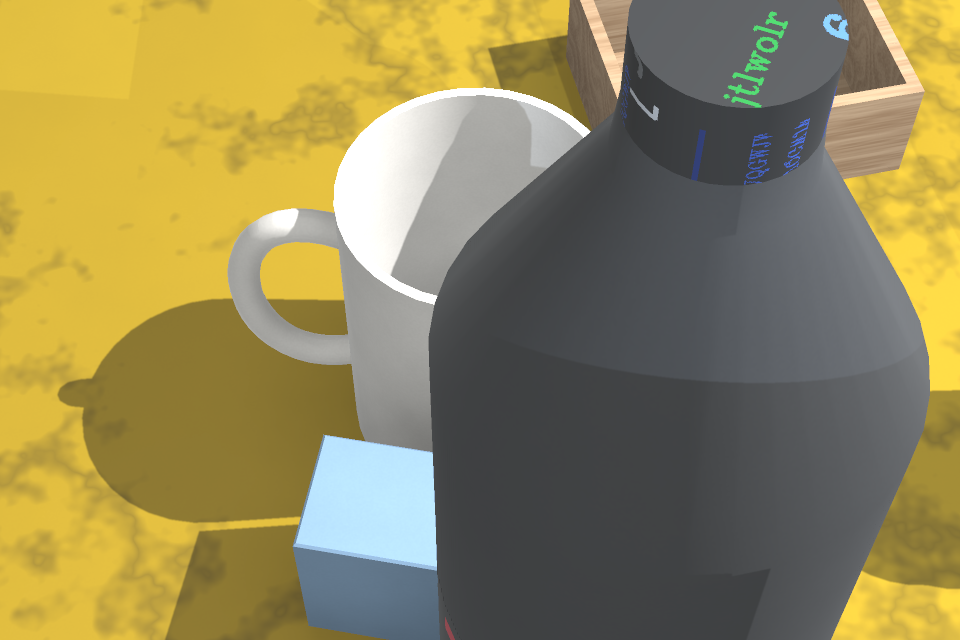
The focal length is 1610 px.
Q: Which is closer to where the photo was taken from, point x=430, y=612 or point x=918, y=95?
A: Point x=430, y=612
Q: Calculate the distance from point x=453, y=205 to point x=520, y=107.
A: Approximately 0.053 meters
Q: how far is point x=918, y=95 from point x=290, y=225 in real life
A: Approximately 0.242 meters
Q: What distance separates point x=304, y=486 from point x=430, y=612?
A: Approximately 0.076 meters
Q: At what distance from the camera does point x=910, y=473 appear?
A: Approximately 0.535 meters
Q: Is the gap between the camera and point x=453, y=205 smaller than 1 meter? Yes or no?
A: Yes
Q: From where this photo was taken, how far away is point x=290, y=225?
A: Approximately 0.473 meters
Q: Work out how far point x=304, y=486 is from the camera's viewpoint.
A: Approximately 0.531 meters
